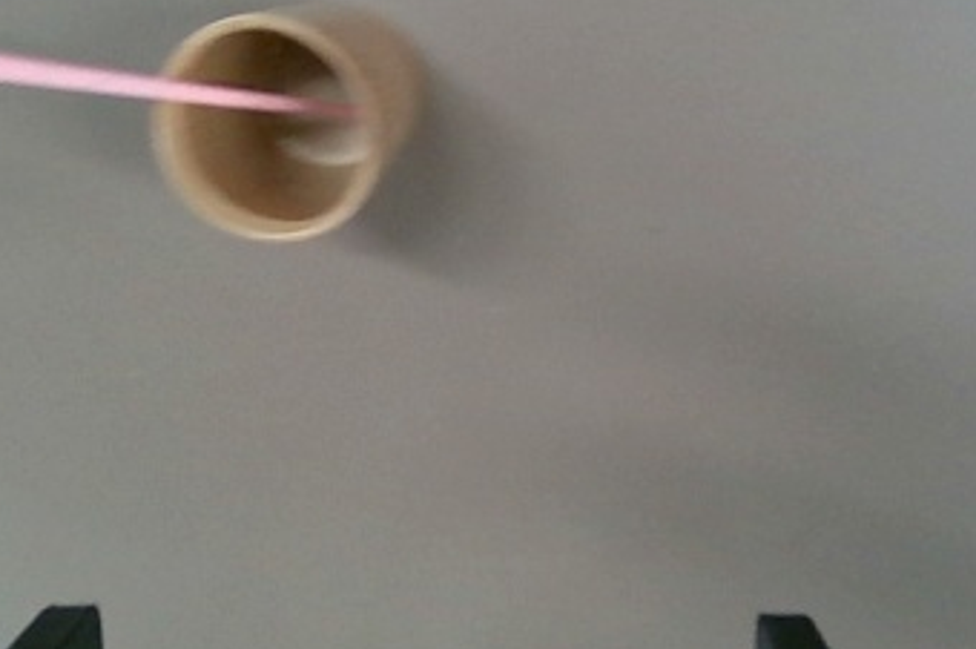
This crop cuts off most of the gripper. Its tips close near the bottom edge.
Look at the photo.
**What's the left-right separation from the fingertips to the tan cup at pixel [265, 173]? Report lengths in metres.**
Roughly 0.090 metres left.

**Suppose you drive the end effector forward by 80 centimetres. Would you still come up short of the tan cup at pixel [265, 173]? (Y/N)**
N

